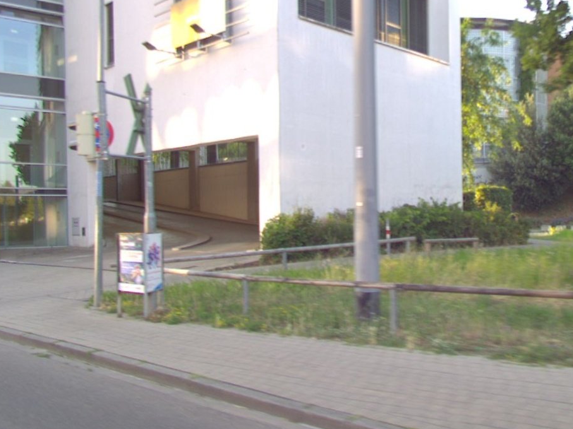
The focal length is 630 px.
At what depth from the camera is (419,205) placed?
22.7 meters

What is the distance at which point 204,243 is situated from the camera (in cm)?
2487

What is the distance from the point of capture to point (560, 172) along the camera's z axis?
1869 inches

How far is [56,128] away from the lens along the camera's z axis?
29304 millimetres

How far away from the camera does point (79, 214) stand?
27766mm

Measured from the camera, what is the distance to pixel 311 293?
10.2 metres

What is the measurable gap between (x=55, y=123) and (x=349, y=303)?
23657mm

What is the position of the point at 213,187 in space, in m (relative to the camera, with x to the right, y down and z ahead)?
(-4.04, -1.49, 36.76)

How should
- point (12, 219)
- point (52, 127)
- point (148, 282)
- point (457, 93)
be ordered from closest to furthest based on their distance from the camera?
point (148, 282)
point (457, 93)
point (52, 127)
point (12, 219)

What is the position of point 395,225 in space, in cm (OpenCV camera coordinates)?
(326, 32, 1847)

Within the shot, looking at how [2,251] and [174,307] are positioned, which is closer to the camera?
[174,307]

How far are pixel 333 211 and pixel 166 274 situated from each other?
992cm

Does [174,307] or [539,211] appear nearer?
[174,307]

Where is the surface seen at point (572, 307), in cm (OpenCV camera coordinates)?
(380, 121, 799)

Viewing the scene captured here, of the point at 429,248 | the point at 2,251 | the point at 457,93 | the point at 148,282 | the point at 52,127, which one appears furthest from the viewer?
the point at 52,127

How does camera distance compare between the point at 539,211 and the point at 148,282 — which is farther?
the point at 539,211

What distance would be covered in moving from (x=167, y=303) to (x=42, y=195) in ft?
64.2

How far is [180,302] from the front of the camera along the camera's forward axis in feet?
33.9

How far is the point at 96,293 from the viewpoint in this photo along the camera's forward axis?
1341 centimetres

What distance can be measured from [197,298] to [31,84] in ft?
66.3

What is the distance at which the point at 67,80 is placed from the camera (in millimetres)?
28557

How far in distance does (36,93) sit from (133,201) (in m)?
14.7

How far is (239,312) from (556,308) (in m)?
4.43
